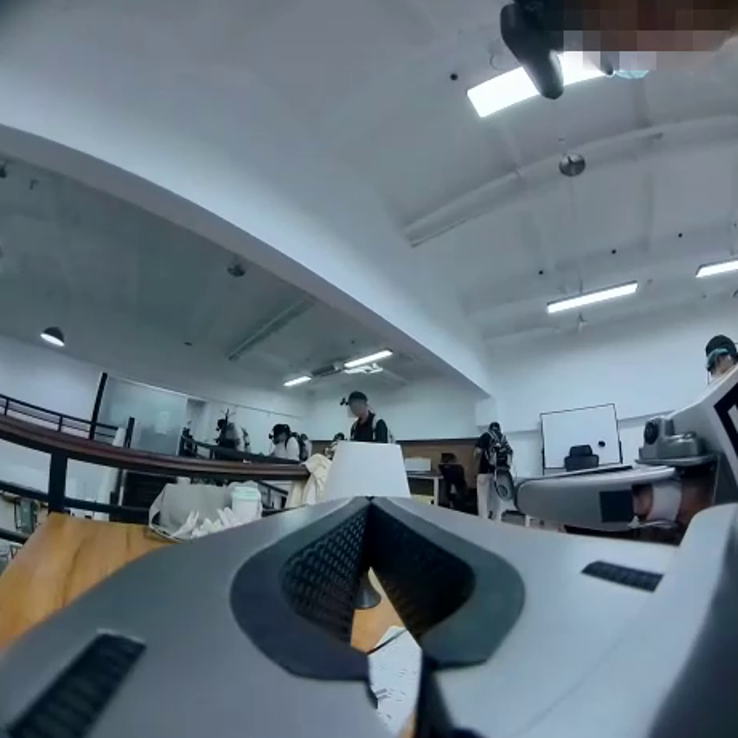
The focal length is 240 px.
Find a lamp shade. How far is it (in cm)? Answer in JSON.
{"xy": [360, 468], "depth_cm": 43.8}
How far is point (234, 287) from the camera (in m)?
2.902
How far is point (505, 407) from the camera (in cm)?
393.5
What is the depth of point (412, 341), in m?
2.213
